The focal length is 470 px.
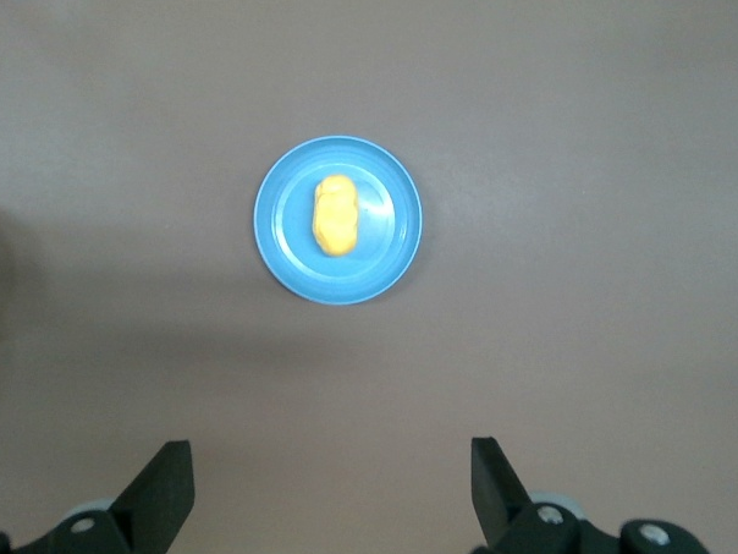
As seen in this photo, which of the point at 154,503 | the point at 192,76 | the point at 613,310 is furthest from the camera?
the point at 613,310

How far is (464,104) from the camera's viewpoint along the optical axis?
56.2 cm

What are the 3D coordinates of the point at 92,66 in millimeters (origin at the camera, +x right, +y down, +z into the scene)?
(-327, -249, 548)

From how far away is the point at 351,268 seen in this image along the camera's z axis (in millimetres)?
572

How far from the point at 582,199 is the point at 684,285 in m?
0.17

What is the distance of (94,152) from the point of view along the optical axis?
21.98 inches

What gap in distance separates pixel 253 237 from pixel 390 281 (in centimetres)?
17.4

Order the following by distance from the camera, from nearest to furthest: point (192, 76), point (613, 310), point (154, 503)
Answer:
1. point (154, 503)
2. point (192, 76)
3. point (613, 310)

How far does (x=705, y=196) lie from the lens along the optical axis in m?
0.58

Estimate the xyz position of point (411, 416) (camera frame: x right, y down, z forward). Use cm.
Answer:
(5.3, 17.6, 59.7)

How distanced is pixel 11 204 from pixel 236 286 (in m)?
0.29

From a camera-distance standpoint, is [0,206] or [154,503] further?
[0,206]

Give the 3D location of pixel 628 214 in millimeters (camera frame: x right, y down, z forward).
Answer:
(318, -76, 578)

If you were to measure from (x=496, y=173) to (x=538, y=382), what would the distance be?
10.45 inches

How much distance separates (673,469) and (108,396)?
728 millimetres

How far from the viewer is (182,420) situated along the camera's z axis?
590mm

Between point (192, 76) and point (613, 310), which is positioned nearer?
point (192, 76)

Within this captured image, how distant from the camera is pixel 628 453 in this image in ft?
1.99

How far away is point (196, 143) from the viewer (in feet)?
1.84

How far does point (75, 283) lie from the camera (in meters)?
0.57

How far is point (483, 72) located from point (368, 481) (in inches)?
20.59

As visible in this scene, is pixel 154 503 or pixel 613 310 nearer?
pixel 154 503

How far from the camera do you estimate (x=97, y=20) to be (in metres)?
0.54
